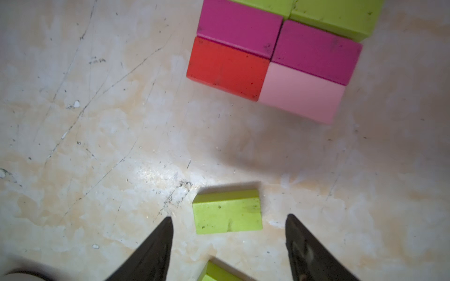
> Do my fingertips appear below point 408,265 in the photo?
no
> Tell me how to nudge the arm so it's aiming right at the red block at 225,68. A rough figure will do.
left: 0 inches and up: 3 inches
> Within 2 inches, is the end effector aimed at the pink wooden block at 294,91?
no
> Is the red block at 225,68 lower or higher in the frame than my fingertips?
higher
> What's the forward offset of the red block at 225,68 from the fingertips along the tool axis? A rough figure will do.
3 inches
